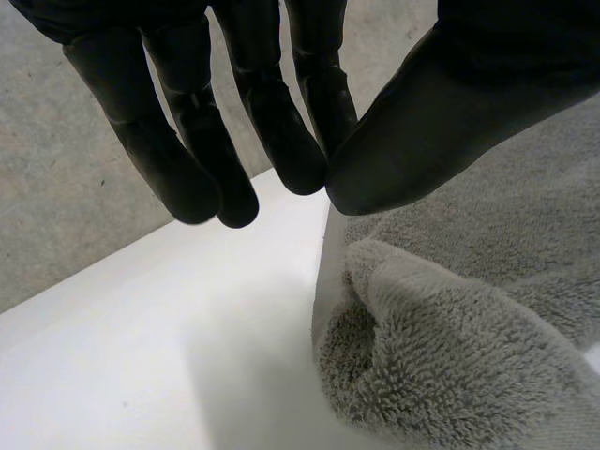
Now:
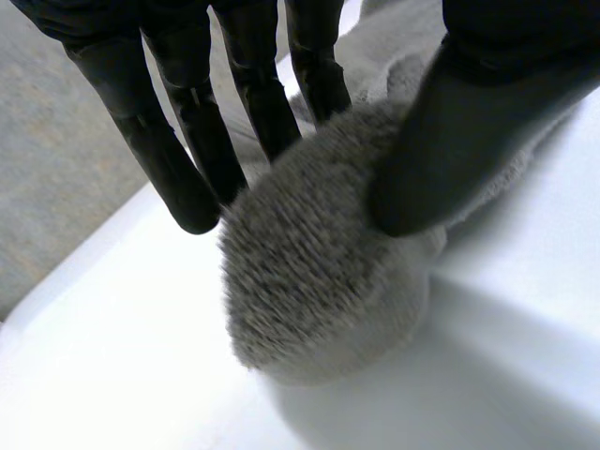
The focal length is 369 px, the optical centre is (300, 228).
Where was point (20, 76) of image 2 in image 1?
[2, 121]
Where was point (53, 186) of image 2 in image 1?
[1, 238]
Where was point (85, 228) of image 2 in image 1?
[23, 290]
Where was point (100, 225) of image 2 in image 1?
[42, 290]
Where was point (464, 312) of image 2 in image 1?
out of view
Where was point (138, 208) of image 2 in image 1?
[81, 290]
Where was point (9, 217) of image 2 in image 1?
out of view
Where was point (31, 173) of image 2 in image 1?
out of view
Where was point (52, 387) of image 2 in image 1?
out of view
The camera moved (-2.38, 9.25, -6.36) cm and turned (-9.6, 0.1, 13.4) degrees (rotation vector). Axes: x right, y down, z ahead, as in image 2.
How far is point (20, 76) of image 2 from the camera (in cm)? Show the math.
Match in image 1: (2, 121)
Lens distortion: small
Without the rotation = (2, 121) rotated by (9.6, -0.1, -13.4) degrees = (-38, 129)
Shift in x = -38 − 20 = -58 px
Pixels from centre = -38 − 300 = -338 px
Depth = (focal length × move right − pixels from centre × move ahead) ÷ shift = (369 × (-2.38) − (-338) × (-6.36)) ÷ (-58) = (-878.22 − 2149.68) ÷ (-58) = -3027.9 ÷ (-58) = 52.2 cm
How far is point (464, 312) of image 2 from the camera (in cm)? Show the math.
Match in image 1: out of view, so can't triangulate
Depth ≈ 16.9 cm
